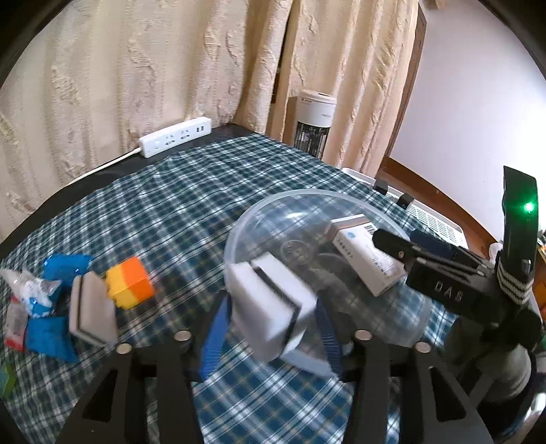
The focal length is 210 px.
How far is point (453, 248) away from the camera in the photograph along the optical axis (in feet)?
0.531

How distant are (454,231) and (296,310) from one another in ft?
2.576

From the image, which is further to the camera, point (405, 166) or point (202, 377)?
point (405, 166)

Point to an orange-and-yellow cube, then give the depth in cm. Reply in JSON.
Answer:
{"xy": [129, 283], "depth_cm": 15.4}

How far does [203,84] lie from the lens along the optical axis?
36.0cm

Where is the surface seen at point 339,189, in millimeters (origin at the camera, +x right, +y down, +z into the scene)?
(110, -87, 341)

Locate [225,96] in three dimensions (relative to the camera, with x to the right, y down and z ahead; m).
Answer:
(-0.127, -0.368, 0.435)

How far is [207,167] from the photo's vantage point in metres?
0.345

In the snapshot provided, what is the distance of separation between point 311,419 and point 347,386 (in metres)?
0.043

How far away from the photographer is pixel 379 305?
20.1 centimetres

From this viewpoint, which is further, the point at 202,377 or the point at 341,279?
the point at 341,279

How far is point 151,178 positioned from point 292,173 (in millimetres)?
249

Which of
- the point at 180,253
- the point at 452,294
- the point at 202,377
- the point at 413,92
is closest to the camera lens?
the point at 202,377

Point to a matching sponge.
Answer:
[91, 314]

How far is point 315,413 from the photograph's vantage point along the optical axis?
12.6cm

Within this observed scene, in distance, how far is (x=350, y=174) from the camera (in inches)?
26.55

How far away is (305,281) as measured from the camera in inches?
8.42

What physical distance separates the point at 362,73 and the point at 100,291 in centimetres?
97.0

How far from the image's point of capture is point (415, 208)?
1.938 ft
